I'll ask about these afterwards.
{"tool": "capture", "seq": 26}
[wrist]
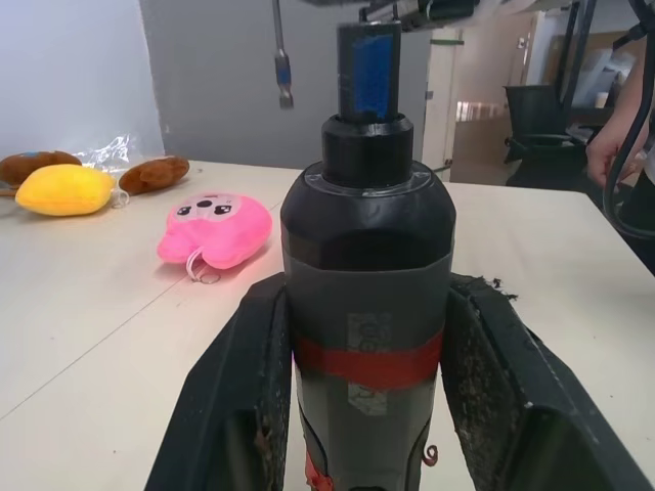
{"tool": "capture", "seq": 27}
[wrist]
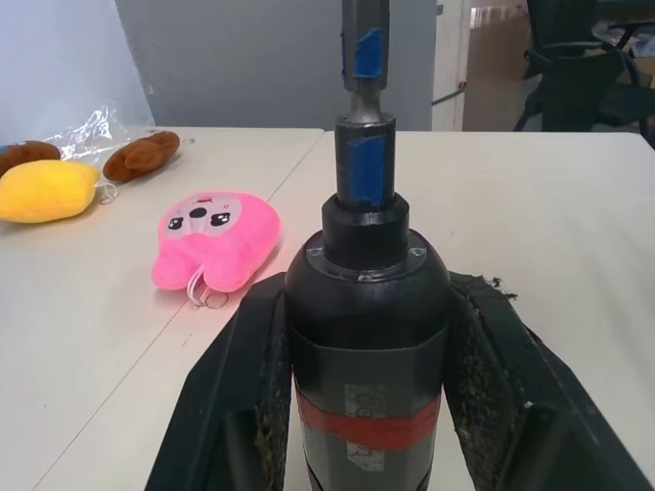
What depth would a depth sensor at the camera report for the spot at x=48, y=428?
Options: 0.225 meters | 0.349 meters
0.225 meters

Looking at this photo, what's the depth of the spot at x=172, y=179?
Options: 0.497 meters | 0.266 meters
0.497 meters

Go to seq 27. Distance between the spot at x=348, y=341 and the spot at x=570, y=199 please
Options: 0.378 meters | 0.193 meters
0.378 meters

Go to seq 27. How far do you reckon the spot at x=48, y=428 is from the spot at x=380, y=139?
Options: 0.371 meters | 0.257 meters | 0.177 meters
0.257 meters

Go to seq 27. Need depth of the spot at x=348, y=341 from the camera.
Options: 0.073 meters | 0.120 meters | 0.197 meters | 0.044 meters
0.073 meters

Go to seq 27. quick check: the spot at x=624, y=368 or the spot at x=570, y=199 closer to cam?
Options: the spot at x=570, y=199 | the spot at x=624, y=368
the spot at x=624, y=368

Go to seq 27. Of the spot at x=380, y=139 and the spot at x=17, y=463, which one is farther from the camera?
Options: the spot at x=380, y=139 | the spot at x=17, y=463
the spot at x=17, y=463

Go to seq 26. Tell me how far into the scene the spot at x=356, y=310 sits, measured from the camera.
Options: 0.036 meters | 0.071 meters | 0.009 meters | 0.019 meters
0.071 meters

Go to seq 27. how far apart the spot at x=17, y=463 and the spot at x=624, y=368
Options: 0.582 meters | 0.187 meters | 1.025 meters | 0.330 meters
0.330 meters

